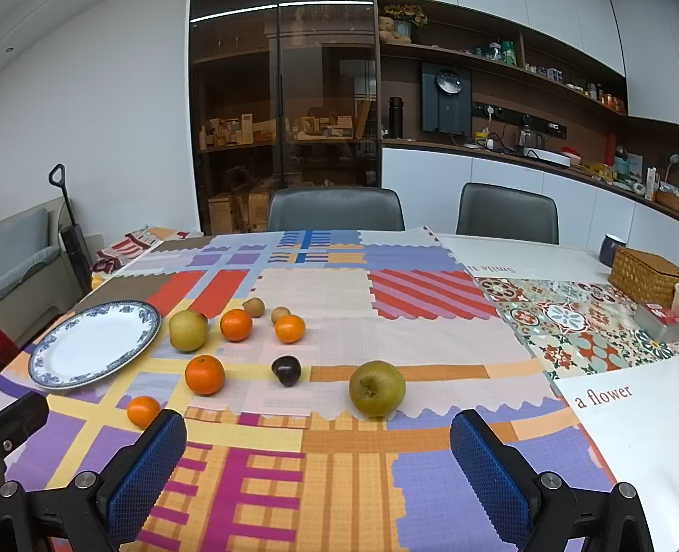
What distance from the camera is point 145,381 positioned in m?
0.287

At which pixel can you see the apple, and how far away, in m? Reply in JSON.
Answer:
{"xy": [376, 387], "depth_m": 0.247}

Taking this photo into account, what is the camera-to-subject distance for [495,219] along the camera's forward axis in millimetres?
941

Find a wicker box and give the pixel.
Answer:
(647, 276)

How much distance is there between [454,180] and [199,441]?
1299 mm

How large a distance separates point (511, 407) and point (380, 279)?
1.028 ft

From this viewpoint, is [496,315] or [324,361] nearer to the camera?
[324,361]

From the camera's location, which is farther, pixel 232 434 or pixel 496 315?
pixel 496 315

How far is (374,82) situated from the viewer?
3.950ft

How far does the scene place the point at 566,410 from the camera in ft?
0.800

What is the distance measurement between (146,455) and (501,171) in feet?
4.820

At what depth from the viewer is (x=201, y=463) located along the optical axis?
0.204 m

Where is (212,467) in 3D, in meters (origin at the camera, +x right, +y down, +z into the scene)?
(-0.098, 0.147, 0.202)

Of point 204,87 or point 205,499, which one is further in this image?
point 204,87

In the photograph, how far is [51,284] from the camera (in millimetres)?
1436

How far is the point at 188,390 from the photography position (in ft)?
0.921

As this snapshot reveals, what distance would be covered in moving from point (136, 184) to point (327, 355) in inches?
72.06

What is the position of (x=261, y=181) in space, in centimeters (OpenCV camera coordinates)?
(-37.3, -47.2, 150.8)

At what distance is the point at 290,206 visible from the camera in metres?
0.853
